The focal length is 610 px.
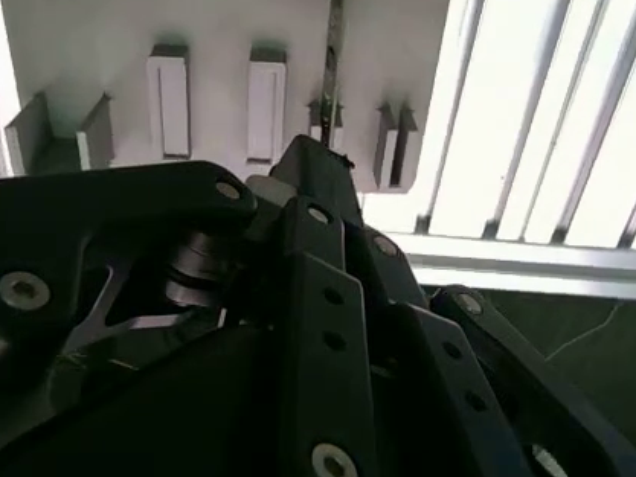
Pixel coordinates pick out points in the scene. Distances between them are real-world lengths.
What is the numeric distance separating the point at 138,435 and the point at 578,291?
14.39 inches

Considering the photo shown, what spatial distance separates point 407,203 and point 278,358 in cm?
27.3

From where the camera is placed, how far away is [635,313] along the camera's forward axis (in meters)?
1.428

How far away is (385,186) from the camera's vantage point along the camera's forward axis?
30.4 centimetres

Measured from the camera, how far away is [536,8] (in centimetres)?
28.5

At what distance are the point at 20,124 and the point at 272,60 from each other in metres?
0.121

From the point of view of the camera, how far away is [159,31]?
27.6 cm

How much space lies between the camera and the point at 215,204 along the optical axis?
0.113 meters

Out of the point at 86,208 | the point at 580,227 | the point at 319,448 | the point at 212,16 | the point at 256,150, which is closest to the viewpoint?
the point at 319,448

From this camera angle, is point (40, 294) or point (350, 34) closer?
point (40, 294)

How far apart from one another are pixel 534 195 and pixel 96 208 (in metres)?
0.300

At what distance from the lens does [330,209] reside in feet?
0.450

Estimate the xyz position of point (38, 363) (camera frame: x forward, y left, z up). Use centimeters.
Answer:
(7.1, 3.3, -1.5)

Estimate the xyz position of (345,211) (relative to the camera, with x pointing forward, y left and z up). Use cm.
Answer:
(14.4, -0.6, 0.7)

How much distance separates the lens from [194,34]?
27.7 cm

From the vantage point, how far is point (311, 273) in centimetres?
9.8

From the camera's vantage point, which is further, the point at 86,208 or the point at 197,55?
the point at 197,55

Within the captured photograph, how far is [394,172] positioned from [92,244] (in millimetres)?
234

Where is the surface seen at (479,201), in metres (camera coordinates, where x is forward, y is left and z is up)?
(0.347, -0.090, 0.021)

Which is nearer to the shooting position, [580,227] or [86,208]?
[86,208]

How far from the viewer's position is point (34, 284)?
73 millimetres

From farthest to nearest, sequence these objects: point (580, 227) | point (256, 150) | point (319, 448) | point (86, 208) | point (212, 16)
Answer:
point (580, 227)
point (256, 150)
point (212, 16)
point (86, 208)
point (319, 448)

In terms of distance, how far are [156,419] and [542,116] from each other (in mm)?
295
